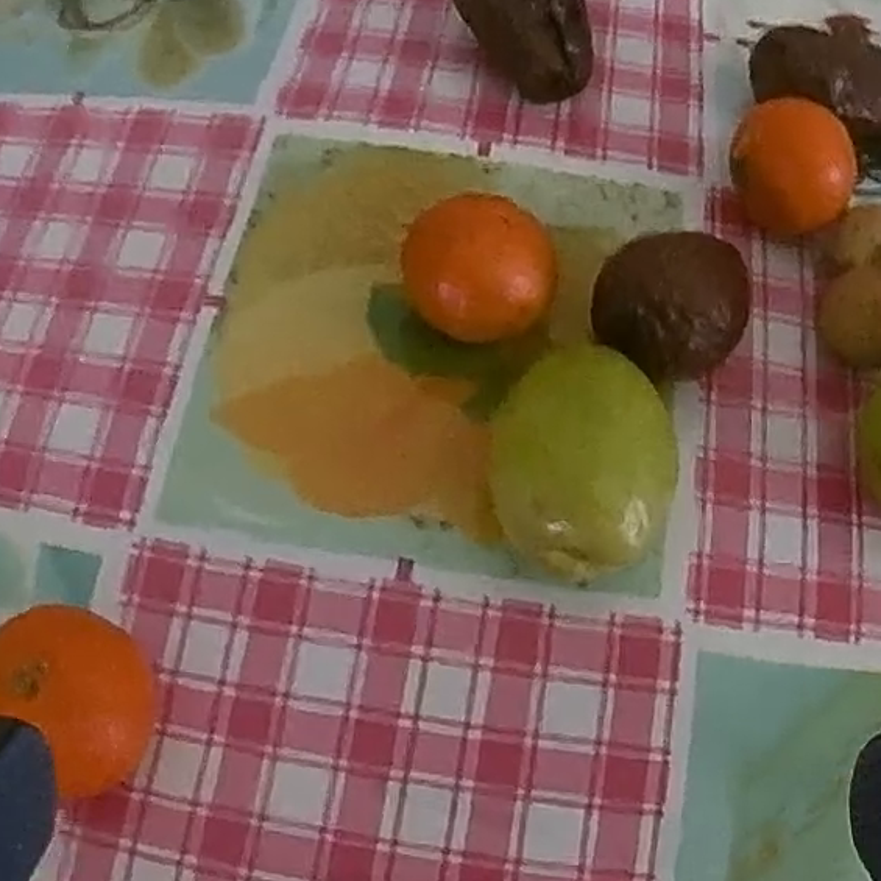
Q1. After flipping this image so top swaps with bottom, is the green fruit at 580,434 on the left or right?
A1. right

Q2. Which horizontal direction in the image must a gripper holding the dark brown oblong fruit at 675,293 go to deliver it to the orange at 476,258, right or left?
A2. left

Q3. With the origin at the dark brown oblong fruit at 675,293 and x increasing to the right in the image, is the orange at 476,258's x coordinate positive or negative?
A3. negative

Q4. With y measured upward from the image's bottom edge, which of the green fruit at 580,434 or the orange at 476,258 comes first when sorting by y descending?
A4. the orange

